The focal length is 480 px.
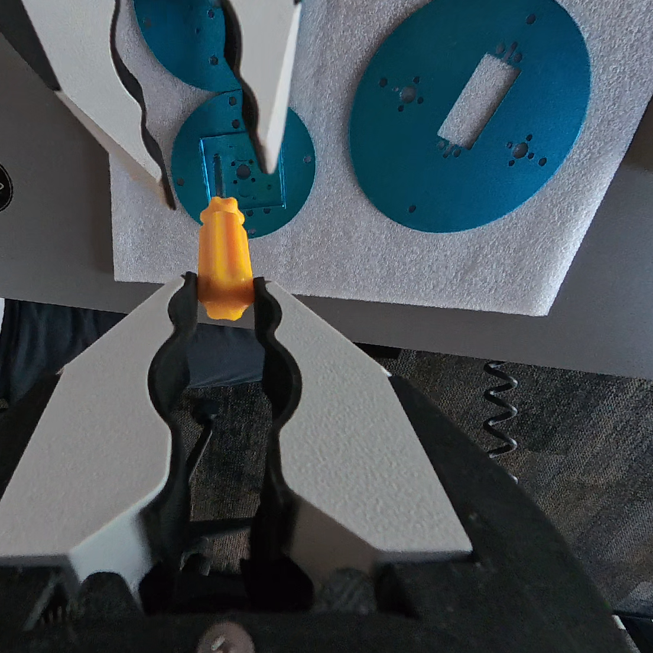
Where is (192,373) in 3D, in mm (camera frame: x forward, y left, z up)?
(518, 156, -54)

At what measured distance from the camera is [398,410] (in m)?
0.091

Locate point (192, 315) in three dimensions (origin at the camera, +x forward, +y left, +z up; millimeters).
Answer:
(127, 38, 3)

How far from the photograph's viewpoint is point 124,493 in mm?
67

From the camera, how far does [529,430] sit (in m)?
1.407

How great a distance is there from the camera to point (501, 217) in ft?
0.992

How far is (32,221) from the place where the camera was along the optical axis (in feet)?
0.849

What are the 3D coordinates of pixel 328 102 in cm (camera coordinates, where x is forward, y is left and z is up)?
(25.4, 0.2, 11.7)

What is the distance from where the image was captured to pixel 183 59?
228mm

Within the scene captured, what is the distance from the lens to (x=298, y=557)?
74mm

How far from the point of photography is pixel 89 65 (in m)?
0.132

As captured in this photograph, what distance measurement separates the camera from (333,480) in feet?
0.247
